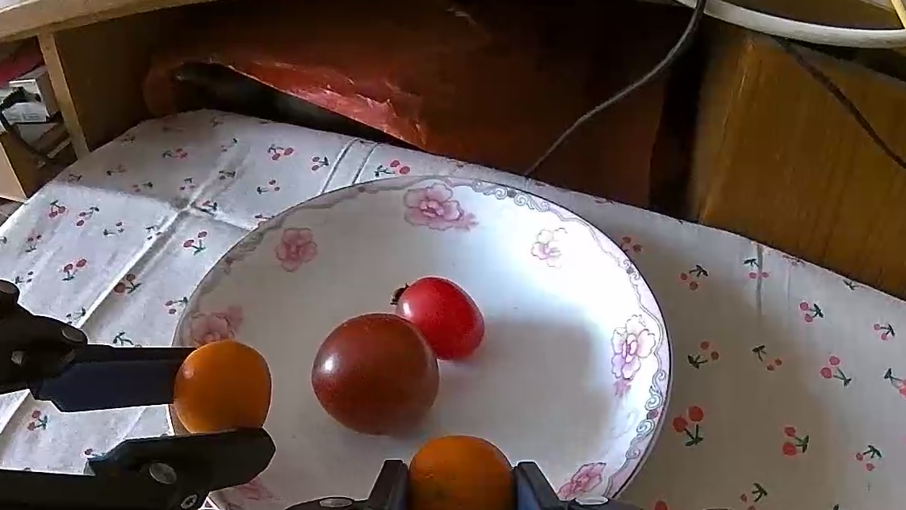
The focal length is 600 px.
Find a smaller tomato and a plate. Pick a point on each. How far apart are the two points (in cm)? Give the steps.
Smaller tomato: at (442, 318), depth ≈ 21.9 cm
Plate: at (627, 276), depth ≈ 22.6 cm
Gap in the image plane ≈ 7.3 cm
Depth gap = 22.6 - 21.9 = 0.7 cm
Straight-line distance = √(gap in the image plane² + depth gap²) = √(7.3² + 0.7²) = 7.3 cm
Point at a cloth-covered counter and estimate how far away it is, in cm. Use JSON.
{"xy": [821, 392], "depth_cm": 21.8}
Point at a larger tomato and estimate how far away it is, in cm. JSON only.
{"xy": [375, 372], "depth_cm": 19.1}
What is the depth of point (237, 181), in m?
0.324
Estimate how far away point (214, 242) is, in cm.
28.9
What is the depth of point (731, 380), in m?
0.227
